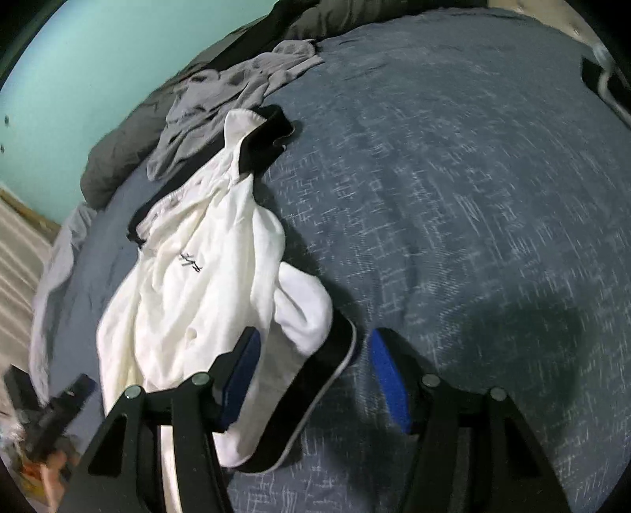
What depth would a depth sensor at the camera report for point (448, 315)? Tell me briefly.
Estimated at 10.3 cm.
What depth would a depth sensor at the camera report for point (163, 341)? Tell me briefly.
Estimated at 14.2 cm.
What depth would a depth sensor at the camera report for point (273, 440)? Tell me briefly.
Estimated at 10.4 cm.
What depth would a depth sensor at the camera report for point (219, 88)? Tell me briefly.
Estimated at 39.1 cm.
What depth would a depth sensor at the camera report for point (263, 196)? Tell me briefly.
Estimated at 20.7 cm.
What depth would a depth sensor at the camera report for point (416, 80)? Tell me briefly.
Estimated at 19.5 cm.
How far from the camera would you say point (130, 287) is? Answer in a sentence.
It's about 19.5 cm away.
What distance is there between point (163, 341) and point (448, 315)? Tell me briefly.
17.9 cm or so.
